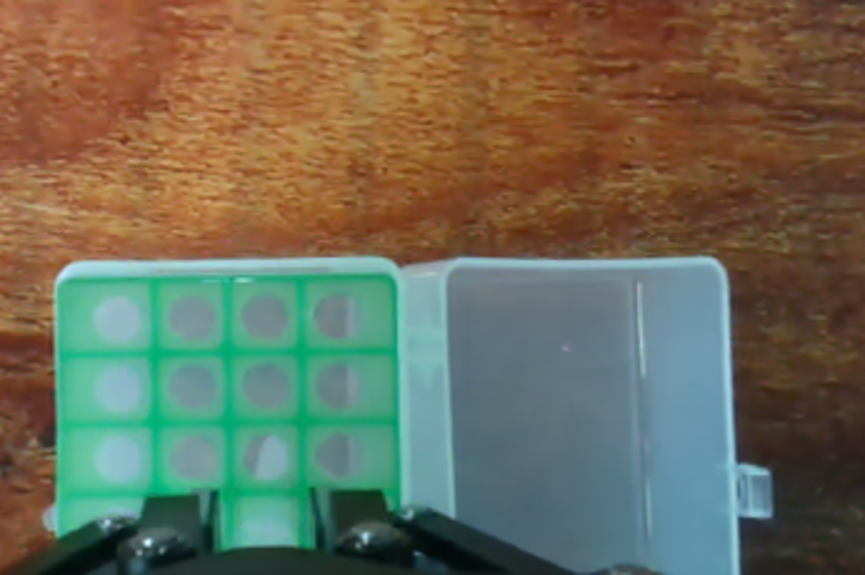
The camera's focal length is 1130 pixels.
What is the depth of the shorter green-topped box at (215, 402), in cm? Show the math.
Physical size: about 8.1 cm
Edge pixels: (58, 402), (398, 402)
Size in pixels = 398 - 58 = 340 px
Depth = focal length * physical size / size in pixels = 1130 * 8.1 / 340 = 26.9 cm
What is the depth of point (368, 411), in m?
0.267
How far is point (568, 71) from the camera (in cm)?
40.9
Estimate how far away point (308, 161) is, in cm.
40.9
